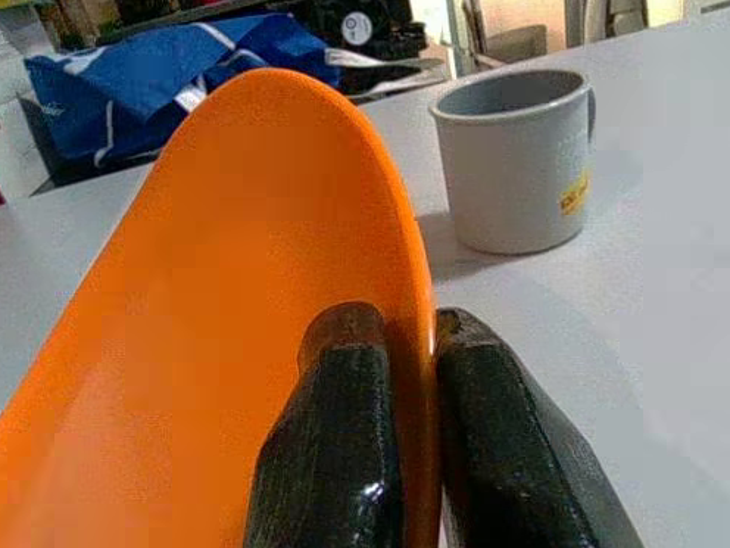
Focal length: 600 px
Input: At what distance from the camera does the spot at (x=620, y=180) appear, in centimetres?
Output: 36.2
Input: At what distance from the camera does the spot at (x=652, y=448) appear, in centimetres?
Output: 19.3
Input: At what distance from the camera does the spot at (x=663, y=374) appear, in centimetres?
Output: 22.0
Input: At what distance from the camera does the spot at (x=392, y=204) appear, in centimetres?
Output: 9.7
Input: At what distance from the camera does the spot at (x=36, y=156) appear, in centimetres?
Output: 77.8
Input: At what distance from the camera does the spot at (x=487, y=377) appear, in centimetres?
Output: 7.2
